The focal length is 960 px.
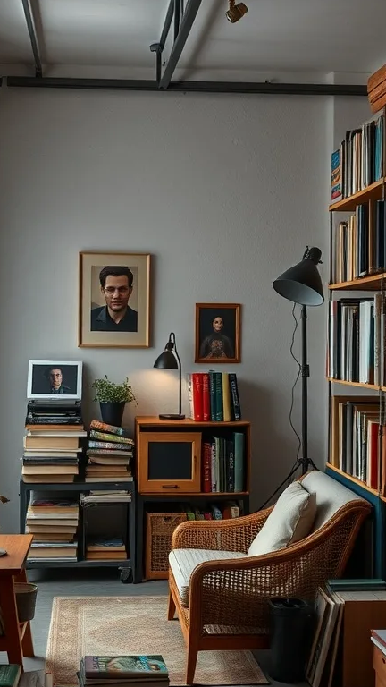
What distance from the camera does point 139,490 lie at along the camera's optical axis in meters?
6.01

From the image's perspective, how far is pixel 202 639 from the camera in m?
4.35

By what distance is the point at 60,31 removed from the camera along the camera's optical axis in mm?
5593

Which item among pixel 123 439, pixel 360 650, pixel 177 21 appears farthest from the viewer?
pixel 123 439

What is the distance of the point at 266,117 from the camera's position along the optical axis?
6510 mm

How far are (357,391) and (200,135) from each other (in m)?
2.00

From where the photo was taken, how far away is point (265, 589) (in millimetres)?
4424

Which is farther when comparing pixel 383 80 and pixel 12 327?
pixel 12 327

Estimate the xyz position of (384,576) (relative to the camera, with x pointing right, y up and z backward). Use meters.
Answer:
(0.88, -1.07, -4.44)

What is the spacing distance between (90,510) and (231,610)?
7.36 feet

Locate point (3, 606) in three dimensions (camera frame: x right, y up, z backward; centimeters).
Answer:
(-82, -114, -421)

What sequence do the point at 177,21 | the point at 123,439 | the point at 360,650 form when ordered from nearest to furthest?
the point at 360,650 → the point at 177,21 → the point at 123,439

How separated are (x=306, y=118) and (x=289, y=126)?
0.13m

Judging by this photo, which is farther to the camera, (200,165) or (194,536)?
(200,165)

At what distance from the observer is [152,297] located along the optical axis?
644 cm

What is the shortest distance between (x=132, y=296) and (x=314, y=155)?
1.58 metres

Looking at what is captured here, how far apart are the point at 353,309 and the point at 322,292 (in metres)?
0.34

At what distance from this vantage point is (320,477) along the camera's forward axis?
520 centimetres

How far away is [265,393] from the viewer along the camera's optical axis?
21.4 feet

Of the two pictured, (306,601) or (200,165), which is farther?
(200,165)

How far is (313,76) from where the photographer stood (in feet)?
21.1

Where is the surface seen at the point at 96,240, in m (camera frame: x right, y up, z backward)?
(-0.64, 0.69, -6.40)

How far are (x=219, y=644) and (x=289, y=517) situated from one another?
0.70 meters
